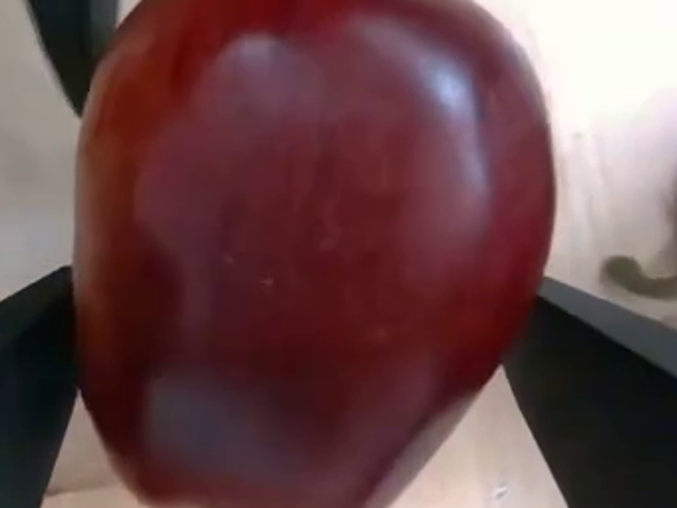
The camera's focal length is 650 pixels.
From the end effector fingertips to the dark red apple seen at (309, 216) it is 4.5 centimetres.
